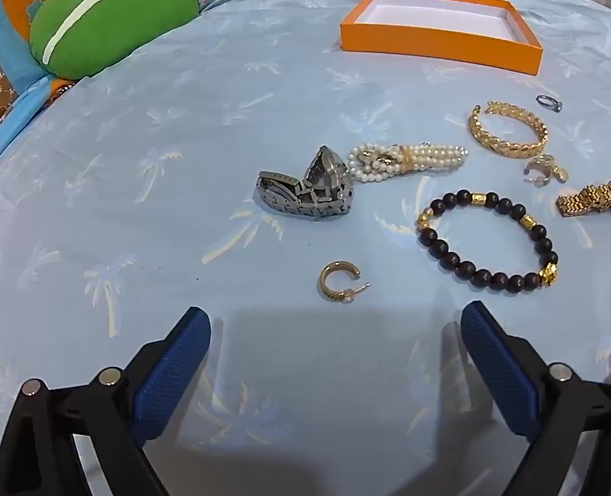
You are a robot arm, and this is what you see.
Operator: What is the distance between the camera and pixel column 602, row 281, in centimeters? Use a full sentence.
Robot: The distance from the camera to pixel column 602, row 281 is 10.8 cm.
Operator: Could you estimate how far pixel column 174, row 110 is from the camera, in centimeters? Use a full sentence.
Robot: Pixel column 174, row 110 lies at roughly 26.2 cm from the camera.
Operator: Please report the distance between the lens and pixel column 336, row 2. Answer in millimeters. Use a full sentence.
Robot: Looking through the camera, pixel column 336, row 2 is about 405 mm away.
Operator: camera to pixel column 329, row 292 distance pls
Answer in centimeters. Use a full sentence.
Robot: The distance between the lens and pixel column 329, row 292 is 13.5 cm.
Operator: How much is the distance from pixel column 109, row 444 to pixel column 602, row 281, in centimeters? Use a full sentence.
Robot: Between pixel column 109, row 444 and pixel column 602, row 281, the distance is 19.5 cm.
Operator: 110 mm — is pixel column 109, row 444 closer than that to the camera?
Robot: yes
